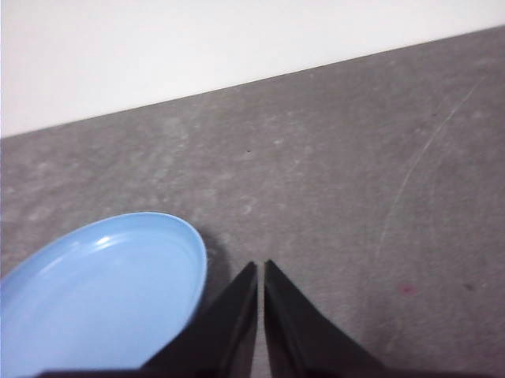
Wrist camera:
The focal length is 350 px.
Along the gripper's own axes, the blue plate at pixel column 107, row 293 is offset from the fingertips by five inches to the left, five inches down and six inches forward.
